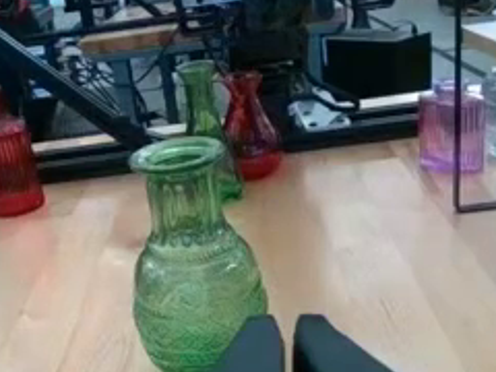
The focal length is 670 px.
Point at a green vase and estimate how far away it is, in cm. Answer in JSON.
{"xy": [201, 292], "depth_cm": 32.8}
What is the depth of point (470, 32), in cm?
46.5
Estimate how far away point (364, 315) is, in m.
0.424
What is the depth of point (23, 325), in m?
0.472
